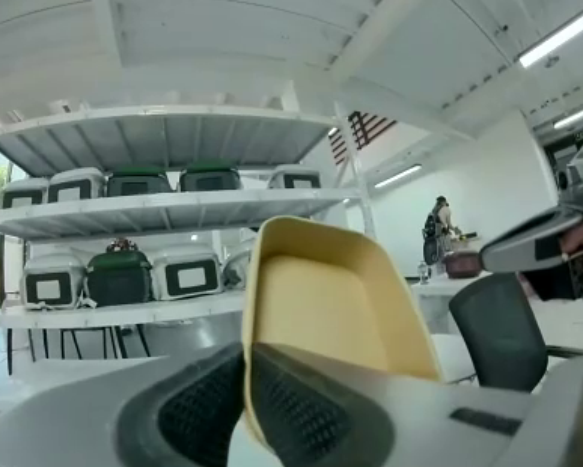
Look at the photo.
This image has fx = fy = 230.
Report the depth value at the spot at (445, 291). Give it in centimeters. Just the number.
173.1
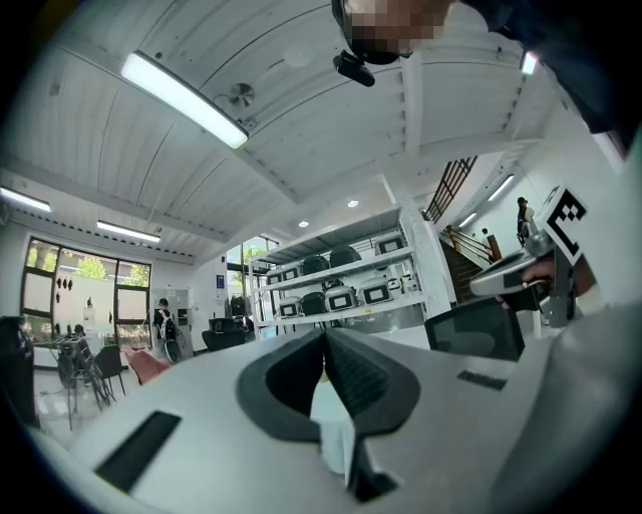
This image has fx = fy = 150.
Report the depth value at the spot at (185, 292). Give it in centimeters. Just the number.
307.1
